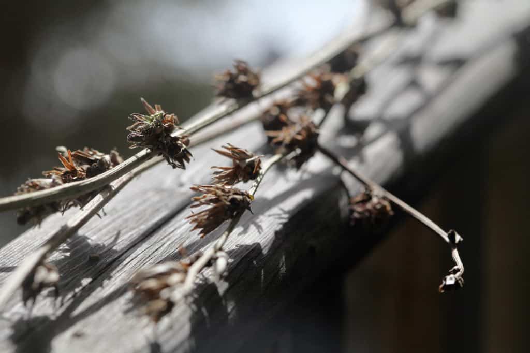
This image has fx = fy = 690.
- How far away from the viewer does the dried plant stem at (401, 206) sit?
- 184 mm
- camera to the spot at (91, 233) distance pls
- 178 mm
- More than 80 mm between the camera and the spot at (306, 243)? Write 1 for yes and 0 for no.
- 1
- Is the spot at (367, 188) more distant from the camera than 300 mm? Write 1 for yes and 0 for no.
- 0
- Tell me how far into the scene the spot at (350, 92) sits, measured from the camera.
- 243 mm
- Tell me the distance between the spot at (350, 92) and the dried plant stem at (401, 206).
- 70 mm
